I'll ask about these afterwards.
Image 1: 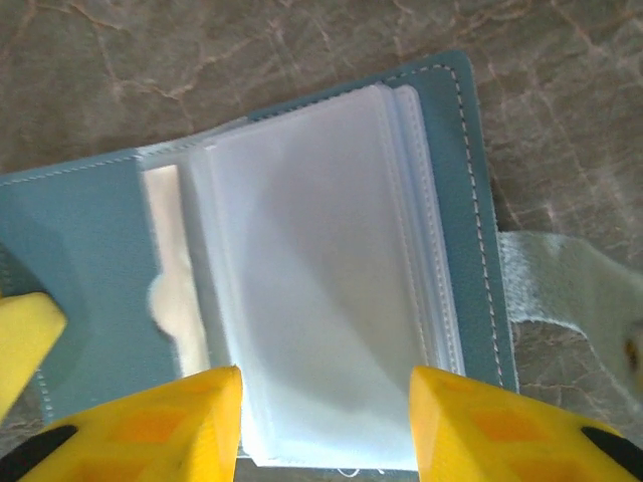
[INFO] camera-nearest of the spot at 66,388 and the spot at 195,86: the spot at 195,86
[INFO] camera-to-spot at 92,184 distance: 12.9 cm
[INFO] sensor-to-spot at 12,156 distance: 15.7 cm
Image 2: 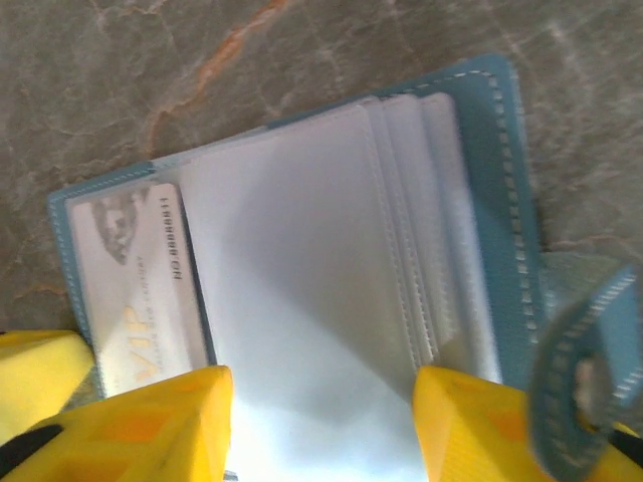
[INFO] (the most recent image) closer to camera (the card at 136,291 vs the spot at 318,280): the spot at 318,280
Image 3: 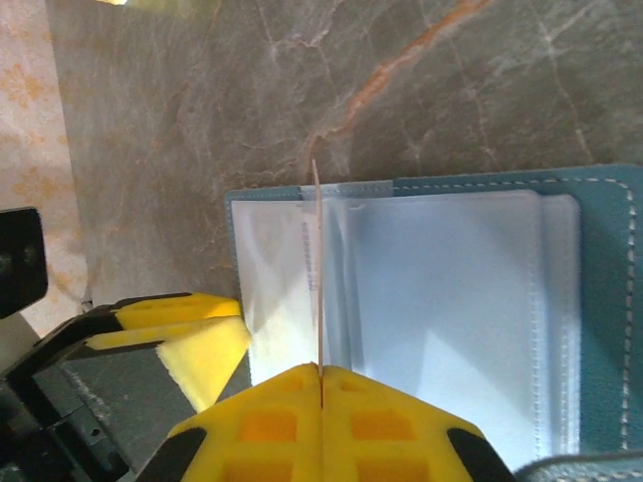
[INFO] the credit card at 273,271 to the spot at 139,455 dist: 8.9 cm
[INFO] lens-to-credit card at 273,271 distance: 15.2 cm
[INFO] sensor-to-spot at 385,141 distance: 11.9 cm
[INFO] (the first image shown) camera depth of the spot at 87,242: 13.2 cm
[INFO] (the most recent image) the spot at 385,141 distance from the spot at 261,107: 6.9 cm
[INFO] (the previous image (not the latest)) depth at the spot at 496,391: 7.7 cm
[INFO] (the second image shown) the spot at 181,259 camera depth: 11.6 cm
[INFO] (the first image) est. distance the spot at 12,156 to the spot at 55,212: 4.8 cm
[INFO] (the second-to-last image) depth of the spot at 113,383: 14.0 cm
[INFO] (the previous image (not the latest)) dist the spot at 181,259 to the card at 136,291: 2.4 cm
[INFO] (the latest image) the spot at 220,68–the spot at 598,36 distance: 15.7 cm
